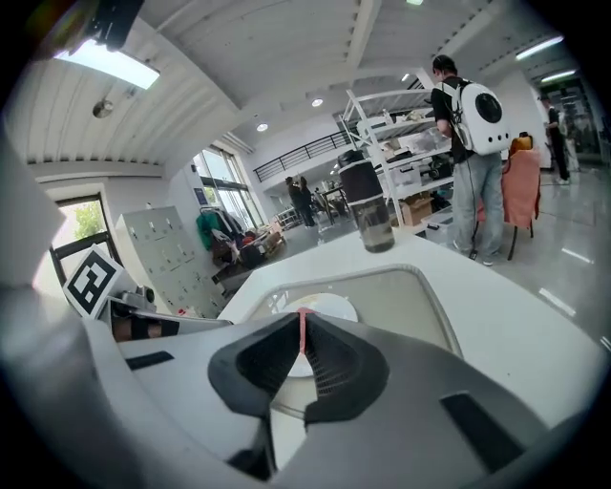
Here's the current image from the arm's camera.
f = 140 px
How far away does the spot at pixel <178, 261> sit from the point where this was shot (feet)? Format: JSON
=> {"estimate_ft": 5.3}
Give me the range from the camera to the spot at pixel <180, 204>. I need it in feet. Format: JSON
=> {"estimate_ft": 7.7}
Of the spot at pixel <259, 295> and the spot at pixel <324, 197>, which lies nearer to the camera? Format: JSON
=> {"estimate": "spot at pixel <259, 295>"}
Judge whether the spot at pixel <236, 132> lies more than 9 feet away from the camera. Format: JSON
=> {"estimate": true}
